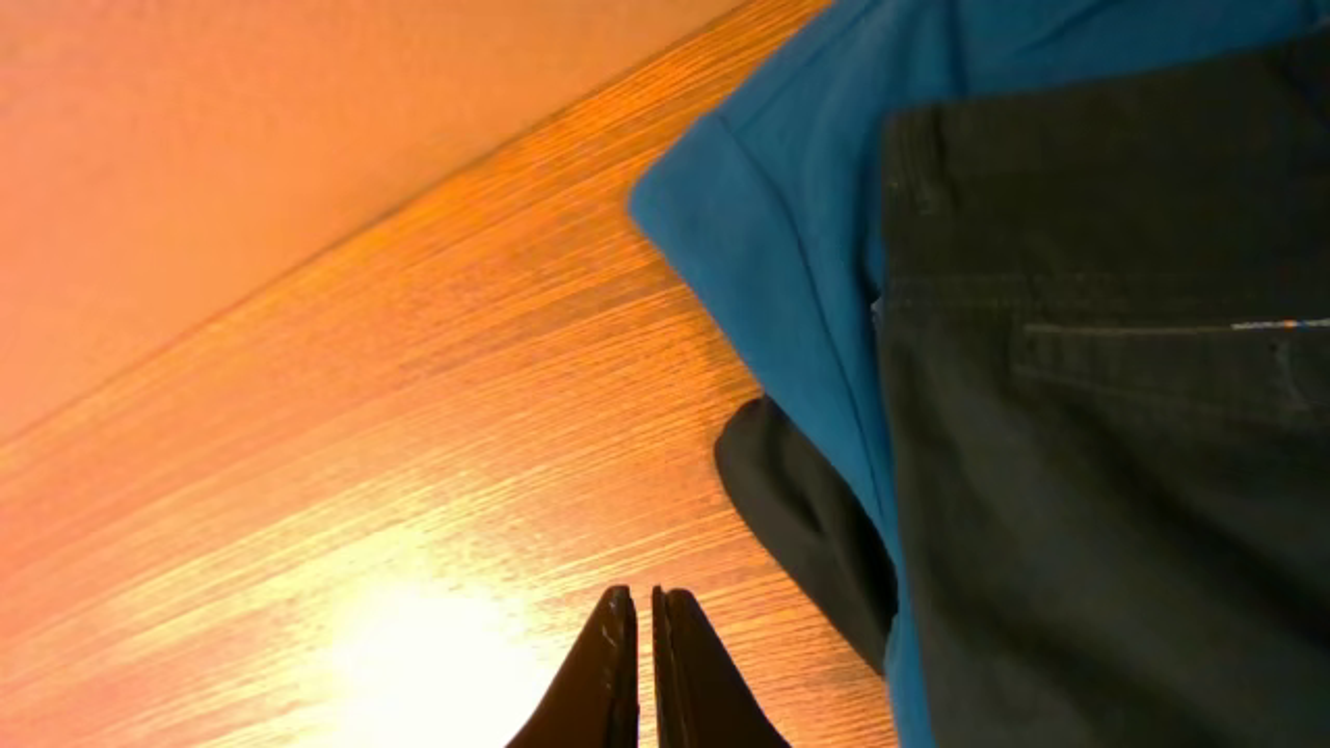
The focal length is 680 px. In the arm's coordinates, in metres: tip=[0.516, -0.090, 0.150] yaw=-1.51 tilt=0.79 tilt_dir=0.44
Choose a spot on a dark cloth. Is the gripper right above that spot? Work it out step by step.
Dark cloth: at (801, 510)
Where the gripper would land: (814, 592)
Error right in the picture ≈ -0.001 m
Error up in the picture ≈ 0.027 m
Picture right, in the arm's axes = (cos(yaw), sin(yaw)) = (cos(-1.51), sin(-1.51)) = (0.061, -0.998)
Picture up, in the arm's axes = (-sin(yaw), cos(yaw)) = (0.998, 0.061)
Move = error right * picture right + error up * picture up = -0.001 * (0.061, -0.998) + 0.027 * (0.998, 0.061) = (0.027, 0.003) m
Target = tip + move = (0.516, -0.090) + (0.027, 0.003) = (0.543, -0.087) m
Distance to move = sqrt(0.027^2 + 0.003^2) = 0.027 m
Lined up (within 0.02 m)? 0.027 >= 0.02, so no
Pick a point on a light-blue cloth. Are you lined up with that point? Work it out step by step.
Light-blue cloth: at (755, 200)
Where the gripper would land: (814, 592)
Error right in the picture ≈ -0.011 m
Error up in the picture ≈ 0.145 m
Picture right, in the arm's axes = (cos(yaw), sin(yaw)) = (cos(-1.51), sin(-1.51)) = (0.061, -0.998)
Picture up, in the arm's axes = (-sin(yaw), cos(yaw)) = (0.998, 0.061)
Move = error right * picture right + error up * picture up = -0.011 * (0.061, -0.998) + 0.145 * (0.998, 0.061) = (0.144, 0.020) m
Target = tip + move = (0.516, -0.090) + (0.144, 0.020) = (0.660, -0.070) m
Distance to move = sqrt(0.144^2 + 0.020^2) = 0.145 m
Lined up (within 0.02 m)? 0.145 >= 0.02, so no
